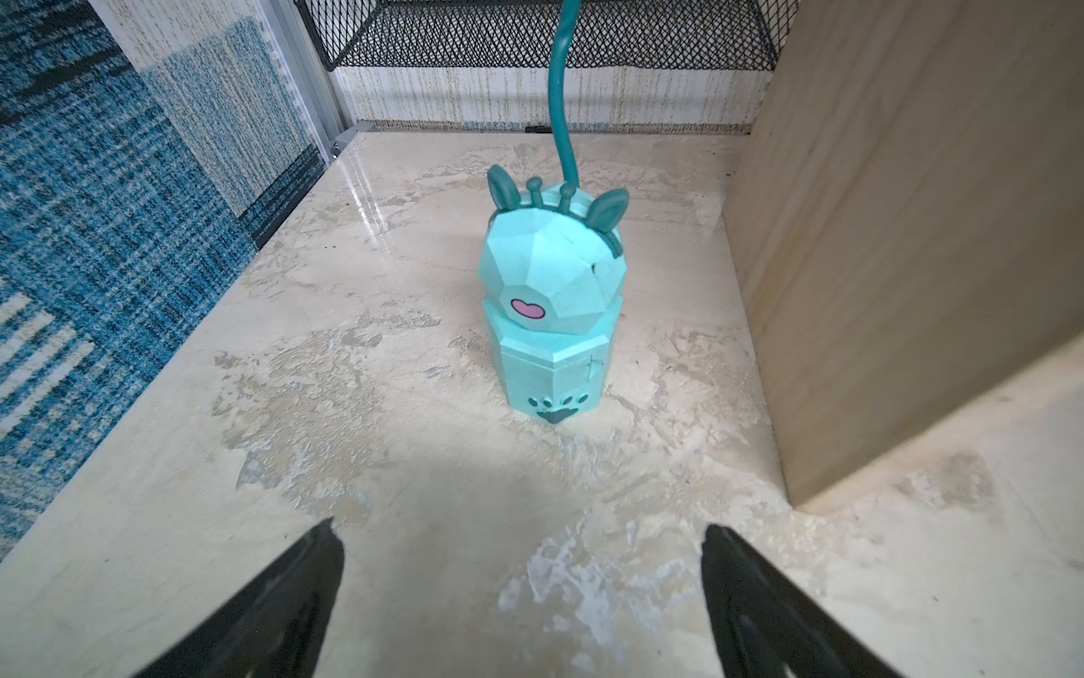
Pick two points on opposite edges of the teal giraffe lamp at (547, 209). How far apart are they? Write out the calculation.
Real size: about 4.8 cm
Edge pixels: (495, 205), (622, 216)
Size in the image = sqrt((622 - 495)^2 + (216 - 205)^2) = 127 px
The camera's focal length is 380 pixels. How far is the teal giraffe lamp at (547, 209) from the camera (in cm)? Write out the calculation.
Distance from the camera = focal length * real size / size in the image = 380 * 4.8 / 127 = 14.4 cm
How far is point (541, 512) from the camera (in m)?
0.162
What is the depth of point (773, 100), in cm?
21.0
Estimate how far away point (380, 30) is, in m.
0.357
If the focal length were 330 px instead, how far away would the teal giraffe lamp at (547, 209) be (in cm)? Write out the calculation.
Distance from the camera = focal length * real size / size in the image = 330 * 4.8 / 127 = 12.5 cm
